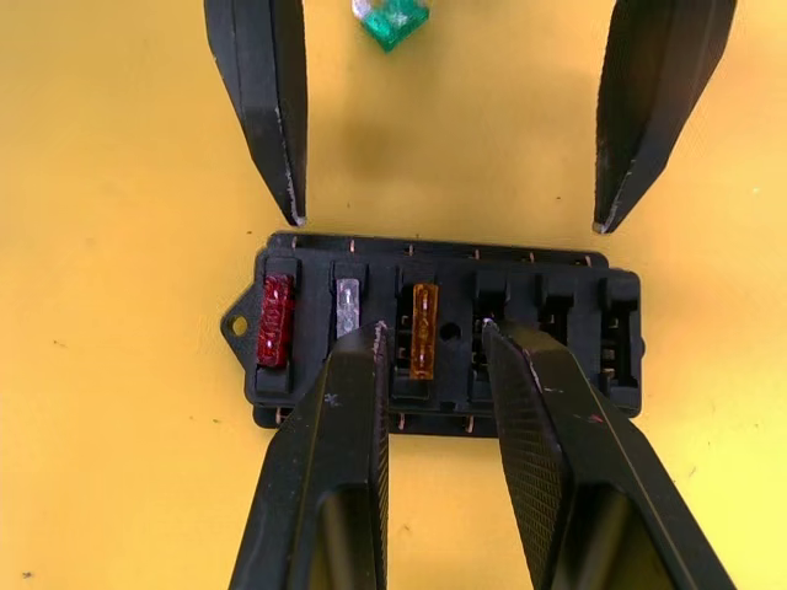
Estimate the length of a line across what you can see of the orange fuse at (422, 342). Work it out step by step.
True size: about 2.1 cm
Edge pixels: (421, 379), (426, 283)
Size in pixels = sqrt((426 - 421)^2 + (379 - 283)^2) = 96 px
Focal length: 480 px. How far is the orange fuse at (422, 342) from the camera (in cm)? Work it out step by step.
Depth = focal length * true size / size in pixels = 480 * 2.1 / 96 = 10.5 cm
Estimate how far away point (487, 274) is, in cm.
11.0
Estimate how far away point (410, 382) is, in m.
0.11
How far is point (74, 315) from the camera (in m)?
0.12
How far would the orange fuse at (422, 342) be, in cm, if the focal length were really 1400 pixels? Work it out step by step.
Depth = focal length * true size / size in pixels = 1400 * 2.1 / 96 = 30.6 cm
